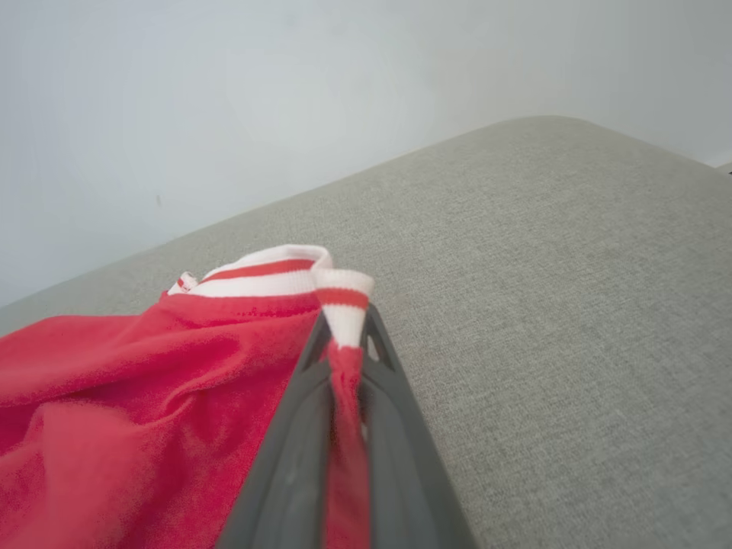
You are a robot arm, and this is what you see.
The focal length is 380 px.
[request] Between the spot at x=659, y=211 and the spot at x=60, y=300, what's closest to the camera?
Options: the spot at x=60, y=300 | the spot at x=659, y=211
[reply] the spot at x=659, y=211
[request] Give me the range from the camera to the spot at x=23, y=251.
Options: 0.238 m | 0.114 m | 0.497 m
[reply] 0.497 m
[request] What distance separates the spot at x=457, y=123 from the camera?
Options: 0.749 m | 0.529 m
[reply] 0.529 m
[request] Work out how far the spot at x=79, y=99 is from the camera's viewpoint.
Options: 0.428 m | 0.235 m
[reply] 0.428 m
